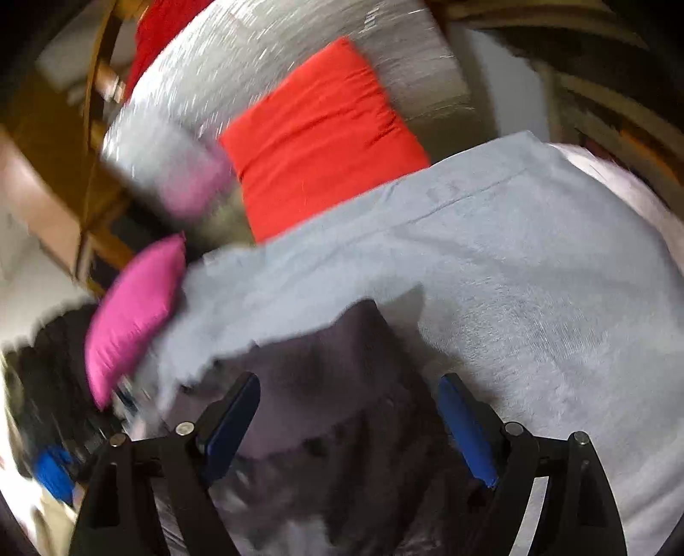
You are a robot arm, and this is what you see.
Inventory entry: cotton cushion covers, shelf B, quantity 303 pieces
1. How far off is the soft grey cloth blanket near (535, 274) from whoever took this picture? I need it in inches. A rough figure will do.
7 in
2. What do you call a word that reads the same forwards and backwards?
A word that reads the same in both directions is called a palindrome.
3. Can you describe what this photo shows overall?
The photo looks down on a piece of furniture covered with a large grey cloth, with bright cushions around it and a dark piece of fabric in front. Something wrapped in shiny clear plastic sits at the back. Two dark gripper fingers with blue inner pads reach in from the bottom edge.
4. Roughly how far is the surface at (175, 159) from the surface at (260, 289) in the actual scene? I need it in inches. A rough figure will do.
21 in
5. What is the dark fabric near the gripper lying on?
The dark fabric is lying on the large grey cloth.
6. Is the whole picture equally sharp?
No, the left side is noticeably blurrier than the middle of the picture.
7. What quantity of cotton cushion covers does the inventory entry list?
The entry lists 303 pieces.
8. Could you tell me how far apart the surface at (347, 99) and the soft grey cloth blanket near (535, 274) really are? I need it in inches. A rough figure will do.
17 in
